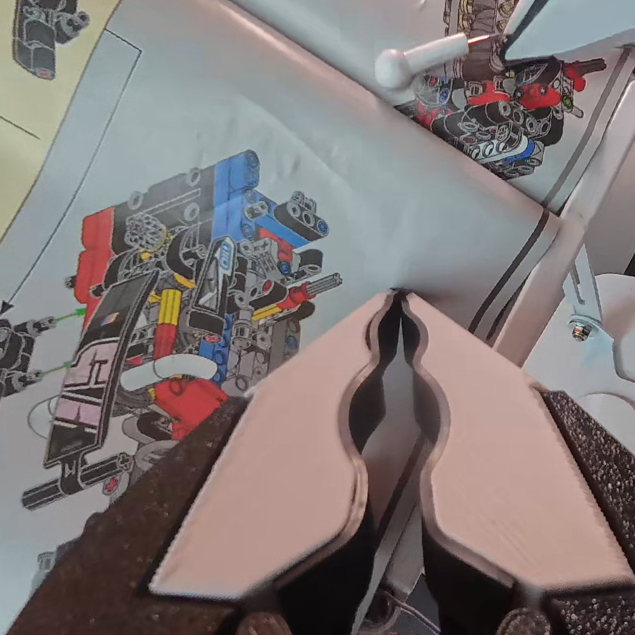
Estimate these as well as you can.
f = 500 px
The offset in depth of the spot at pixel x=336, y=15 relative to the spot at pixel x=587, y=37 is 2.3 cm.
The actual distance between the spot at pixel x=587, y=37 and the spot at pixel x=336, y=15 is close to 6.8 cm.
From where the picture was taken, the spot at pixel x=553, y=15 is about 12.8 cm away.
The distance between the lens and the spot at pixel x=7, y=396 is 14.3 cm.
The spot at pixel x=278, y=567 and the spot at pixel x=410, y=555 differ in depth, and the closer of them is the spot at pixel x=278, y=567.
The spot at pixel x=304, y=399 sits 9.6 cm from the camera.
